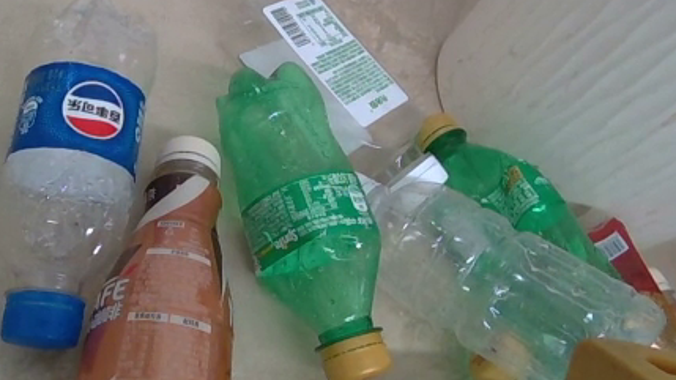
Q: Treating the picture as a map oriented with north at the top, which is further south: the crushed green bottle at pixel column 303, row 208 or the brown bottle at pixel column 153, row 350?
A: The brown bottle
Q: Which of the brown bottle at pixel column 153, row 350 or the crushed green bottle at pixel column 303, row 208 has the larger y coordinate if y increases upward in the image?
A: The crushed green bottle
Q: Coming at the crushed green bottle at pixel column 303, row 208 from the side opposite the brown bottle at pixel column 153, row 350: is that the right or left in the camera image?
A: Right
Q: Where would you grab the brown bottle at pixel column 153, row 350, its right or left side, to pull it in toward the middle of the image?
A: Right
